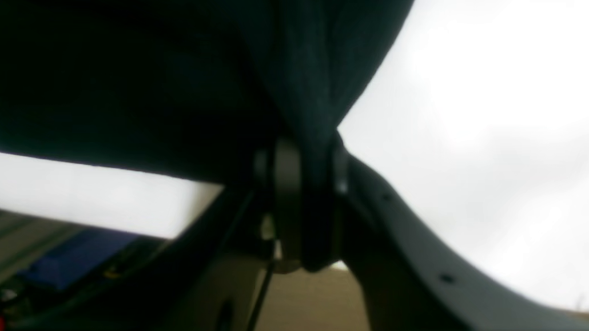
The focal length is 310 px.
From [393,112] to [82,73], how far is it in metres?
0.126

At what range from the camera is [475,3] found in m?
0.109

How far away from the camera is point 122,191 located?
0.146m

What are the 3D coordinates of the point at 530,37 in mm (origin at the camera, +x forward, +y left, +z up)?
(108, -85, 46)

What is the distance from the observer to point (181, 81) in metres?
0.126

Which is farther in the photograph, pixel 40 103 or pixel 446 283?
pixel 40 103

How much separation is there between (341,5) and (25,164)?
15.5cm

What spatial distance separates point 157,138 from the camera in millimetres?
133

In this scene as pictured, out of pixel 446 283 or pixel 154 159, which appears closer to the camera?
pixel 446 283

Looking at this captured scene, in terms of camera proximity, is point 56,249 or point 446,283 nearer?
point 446,283

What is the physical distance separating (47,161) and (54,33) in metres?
0.056

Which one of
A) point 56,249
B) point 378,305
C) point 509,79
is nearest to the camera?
point 378,305

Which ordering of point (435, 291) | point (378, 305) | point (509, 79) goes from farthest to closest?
point (509, 79) → point (378, 305) → point (435, 291)

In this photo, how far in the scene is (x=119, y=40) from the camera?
0.125m

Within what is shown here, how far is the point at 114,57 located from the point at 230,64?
0.152 ft

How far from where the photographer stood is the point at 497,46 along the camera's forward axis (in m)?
0.111

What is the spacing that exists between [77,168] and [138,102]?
4.6 cm

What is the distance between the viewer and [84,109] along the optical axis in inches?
5.24

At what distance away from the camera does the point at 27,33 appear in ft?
0.421

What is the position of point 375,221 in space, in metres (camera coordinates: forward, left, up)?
(0.072, -0.019, -0.013)

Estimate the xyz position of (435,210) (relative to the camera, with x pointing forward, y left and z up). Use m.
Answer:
(0.132, -0.061, -0.020)

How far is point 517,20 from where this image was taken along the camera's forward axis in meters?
0.108

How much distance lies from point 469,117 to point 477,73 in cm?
1.6
